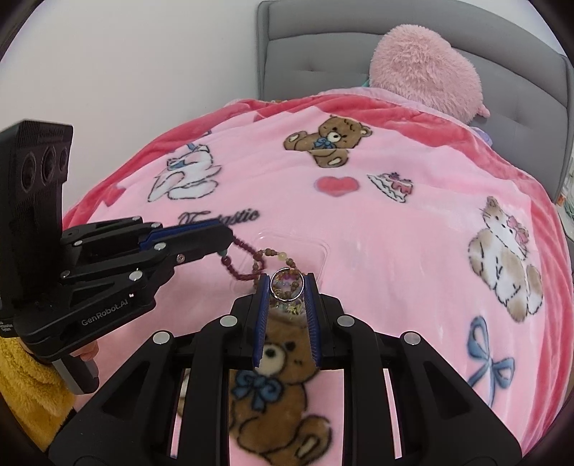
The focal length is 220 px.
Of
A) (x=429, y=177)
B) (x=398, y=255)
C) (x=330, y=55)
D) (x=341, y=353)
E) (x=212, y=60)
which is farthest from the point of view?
(x=212, y=60)

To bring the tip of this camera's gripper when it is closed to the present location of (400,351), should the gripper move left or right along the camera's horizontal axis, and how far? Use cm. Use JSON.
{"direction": "right", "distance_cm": 3.9}

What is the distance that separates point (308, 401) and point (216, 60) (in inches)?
47.07

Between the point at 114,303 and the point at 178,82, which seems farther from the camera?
the point at 178,82

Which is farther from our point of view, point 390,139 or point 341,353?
point 390,139

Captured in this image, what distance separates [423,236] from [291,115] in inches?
19.65

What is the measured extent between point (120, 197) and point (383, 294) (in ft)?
2.136

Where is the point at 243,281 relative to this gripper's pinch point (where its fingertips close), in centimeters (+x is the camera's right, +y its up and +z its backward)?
(-6.0, -4.1, -17.2)

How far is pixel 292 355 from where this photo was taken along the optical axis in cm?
22.1

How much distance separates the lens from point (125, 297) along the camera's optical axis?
74 millimetres

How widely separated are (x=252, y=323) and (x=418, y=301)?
24.6cm

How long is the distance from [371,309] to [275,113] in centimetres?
64.9

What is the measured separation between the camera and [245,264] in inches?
12.53

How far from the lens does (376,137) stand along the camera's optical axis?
1.606ft

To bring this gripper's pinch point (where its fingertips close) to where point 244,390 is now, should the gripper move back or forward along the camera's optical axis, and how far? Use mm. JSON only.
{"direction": "forward", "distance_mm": 66}

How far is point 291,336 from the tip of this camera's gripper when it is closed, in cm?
14.4

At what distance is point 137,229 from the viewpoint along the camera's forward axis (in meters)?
0.126

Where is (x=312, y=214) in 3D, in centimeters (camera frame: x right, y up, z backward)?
(4.5, 2.1, -36.6)

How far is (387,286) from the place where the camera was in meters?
0.261

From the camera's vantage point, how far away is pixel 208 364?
56 millimetres

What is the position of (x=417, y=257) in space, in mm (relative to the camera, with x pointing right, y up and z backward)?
(192, -45, -279)

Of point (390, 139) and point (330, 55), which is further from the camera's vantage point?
point (330, 55)

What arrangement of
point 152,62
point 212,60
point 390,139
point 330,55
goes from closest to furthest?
1. point 390,139
2. point 152,62
3. point 330,55
4. point 212,60

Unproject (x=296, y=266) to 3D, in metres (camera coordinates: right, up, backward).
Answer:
(0.016, -0.056, -0.307)

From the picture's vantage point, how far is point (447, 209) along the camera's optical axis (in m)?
0.332

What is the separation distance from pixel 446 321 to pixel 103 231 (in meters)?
0.363

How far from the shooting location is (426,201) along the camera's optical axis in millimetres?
354
